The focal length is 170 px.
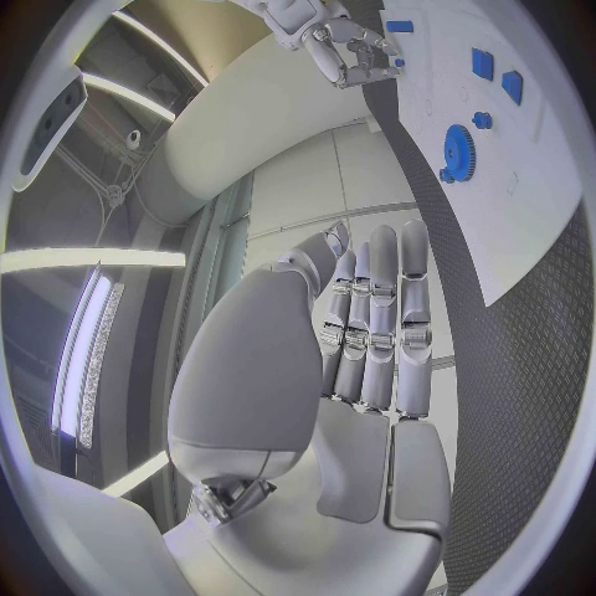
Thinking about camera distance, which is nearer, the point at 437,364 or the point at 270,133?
the point at 437,364

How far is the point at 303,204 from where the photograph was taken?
49.01 inches

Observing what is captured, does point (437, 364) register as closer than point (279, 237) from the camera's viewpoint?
Yes

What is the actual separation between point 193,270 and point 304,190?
4.365ft

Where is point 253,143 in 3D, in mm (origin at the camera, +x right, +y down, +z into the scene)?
(-357, -934, 1028)

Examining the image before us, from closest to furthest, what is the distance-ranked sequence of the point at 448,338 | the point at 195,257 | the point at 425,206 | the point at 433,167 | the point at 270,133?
the point at 433,167 → the point at 425,206 → the point at 448,338 → the point at 270,133 → the point at 195,257

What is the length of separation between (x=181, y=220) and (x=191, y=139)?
2.927ft

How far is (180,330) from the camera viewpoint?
149.4 cm

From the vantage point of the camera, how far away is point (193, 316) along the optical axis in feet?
5.137

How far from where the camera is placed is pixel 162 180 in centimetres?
108.3

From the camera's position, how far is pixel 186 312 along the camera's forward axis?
1536 mm

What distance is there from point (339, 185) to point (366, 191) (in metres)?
0.214

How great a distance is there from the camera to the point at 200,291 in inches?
64.38

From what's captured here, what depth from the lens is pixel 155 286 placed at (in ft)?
4.754

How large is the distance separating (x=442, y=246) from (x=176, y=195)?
1967 mm

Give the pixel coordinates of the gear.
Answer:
[460,152]

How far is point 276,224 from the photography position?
1299 millimetres

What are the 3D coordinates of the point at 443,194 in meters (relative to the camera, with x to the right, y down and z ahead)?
(0.249, -0.147, 0.209)
